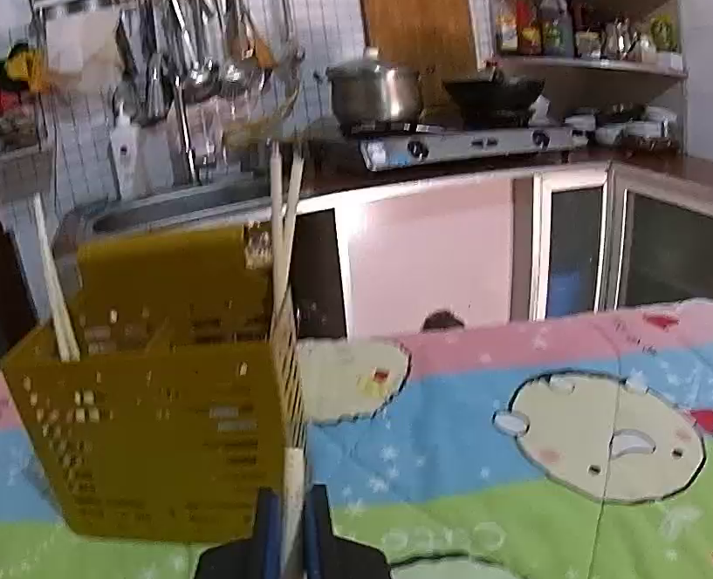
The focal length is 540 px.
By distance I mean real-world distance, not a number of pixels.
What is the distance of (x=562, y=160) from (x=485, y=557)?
1410mm

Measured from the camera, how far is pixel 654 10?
1611 millimetres

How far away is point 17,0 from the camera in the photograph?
1.145 metres

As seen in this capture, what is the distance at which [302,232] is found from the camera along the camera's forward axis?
1260 mm

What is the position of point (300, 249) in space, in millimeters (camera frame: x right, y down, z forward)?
(-133, -97, 1296)

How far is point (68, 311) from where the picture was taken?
0.302m

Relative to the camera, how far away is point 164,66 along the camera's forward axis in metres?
1.334

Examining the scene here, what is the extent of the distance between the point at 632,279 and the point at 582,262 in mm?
177

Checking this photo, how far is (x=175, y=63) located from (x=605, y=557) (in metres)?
1.484

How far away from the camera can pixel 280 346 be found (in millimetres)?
253

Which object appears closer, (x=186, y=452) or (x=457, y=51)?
(x=186, y=452)

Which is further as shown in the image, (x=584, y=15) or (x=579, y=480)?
(x=584, y=15)

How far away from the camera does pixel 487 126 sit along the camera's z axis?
1441mm

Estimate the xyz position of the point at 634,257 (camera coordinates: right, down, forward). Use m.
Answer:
(0.858, -0.121, 1.506)

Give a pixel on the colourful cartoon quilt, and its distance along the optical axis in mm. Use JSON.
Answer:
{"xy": [636, 487], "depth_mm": 285}

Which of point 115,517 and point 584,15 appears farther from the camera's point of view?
point 584,15

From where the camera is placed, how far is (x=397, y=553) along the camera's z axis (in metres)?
0.264

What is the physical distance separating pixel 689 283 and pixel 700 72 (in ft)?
2.875
